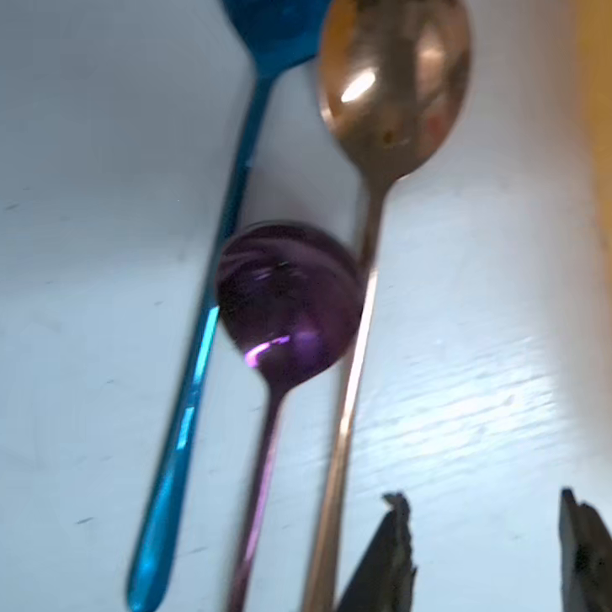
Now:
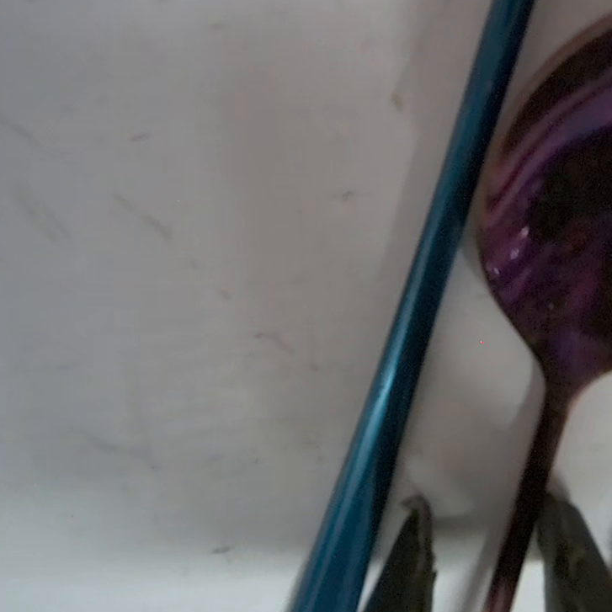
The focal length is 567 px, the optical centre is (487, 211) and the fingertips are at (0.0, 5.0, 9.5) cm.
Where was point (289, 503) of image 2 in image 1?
[128, 483]
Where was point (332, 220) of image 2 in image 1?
[150, 315]
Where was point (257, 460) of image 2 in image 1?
[108, 458]
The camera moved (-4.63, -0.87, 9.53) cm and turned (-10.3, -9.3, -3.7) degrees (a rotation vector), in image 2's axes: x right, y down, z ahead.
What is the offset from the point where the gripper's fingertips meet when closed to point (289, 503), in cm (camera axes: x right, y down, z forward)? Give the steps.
Match in image 1: (128, 483)
Lens distortion: small
With the camera's turn undone = (128, 483) rotated by (10.3, 9.3, 3.7) degrees = (251, 333)
Disparity in y = 333 - 503 = -170 px
Pixels from centre = 333 - 211 = 122 px
Depth = (focal length · move down - pixels from centre · move ahead) / disparity = (567 · (-0.87) - 122 · 9.53) / (-170) = (-493.29 - 1162.66) / (-170) = -1655.95 / (-170) = 9.7 cm
Right of the camera ≈ -3.4 cm
Down from the camera ≈ 4.7 cm
From the fingertips = (right, down, depth) - fingertips = (-3.4, 4.7, 9.7) - (0.0, 5.0, 9.5) = (-3.4, -0.3, 0.2) cm
Between the fingers? maybe
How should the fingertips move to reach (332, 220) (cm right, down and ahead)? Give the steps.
Match in image 1: (150, 315)
Lens distortion: small
With the camera's turn undone = (150, 315) rotated by (10.3, 9.3, 3.7) degrees = (266, 191)
Disparity in x = 266 - 332 = -66 px
Pixels from centre = 266 - 487 = -221 px
Depth = (focal length · move right - pixels from centre · move ahead) / disparity = (567 · (-4.63) - (-221) · 9.53) / (-66) = (-2625.21 - (-2106.13)) / (-66) = -519.08 / (-66) = 7.9 cm
Right of the camera = (x - centre x) · depth / focal length = (332 - 487) · 7.9 / 567 = -2.2 cm
Down from the camera = (y - centre y) · depth / focal length = (220 - 211) · 7.9 / 567 = 0.1 cm
From the fingertips = (right, down, depth) - fingertips = (-2.2, 0.1, 7.9) - (0.0, 5.0, 9.5) = (-2.2, -4.9, -1.6) cm
Between the fingers? no
